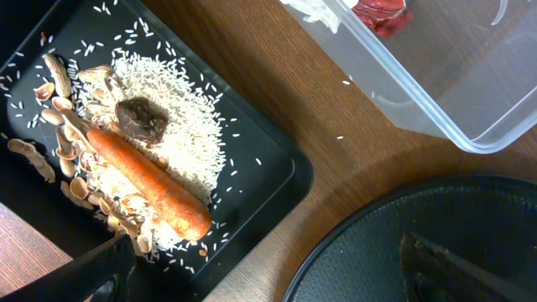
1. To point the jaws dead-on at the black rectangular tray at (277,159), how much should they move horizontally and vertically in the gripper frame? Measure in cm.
To center the black rectangular tray at (277,159) on the tool axis, the gripper moves 0.7 centimetres to the right and 4.4 centimetres down.
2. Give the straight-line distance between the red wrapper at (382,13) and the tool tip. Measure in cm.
Looks like 21.9 centimetres.
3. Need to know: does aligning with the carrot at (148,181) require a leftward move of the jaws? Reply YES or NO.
YES
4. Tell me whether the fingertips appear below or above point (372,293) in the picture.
In the picture, the fingertips are above point (372,293).
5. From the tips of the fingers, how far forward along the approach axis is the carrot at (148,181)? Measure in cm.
It's 11.9 centimetres.
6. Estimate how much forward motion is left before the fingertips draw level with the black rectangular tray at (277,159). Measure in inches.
The black rectangular tray at (277,159) is 5.9 inches ahead.
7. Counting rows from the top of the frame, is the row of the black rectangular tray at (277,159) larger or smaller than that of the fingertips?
The row number is smaller for the black rectangular tray at (277,159).
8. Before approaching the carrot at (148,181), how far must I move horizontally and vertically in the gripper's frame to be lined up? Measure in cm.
To center the carrot at (148,181) on the tool axis, the gripper moves 10.0 centimetres to the left and 4.8 centimetres down.
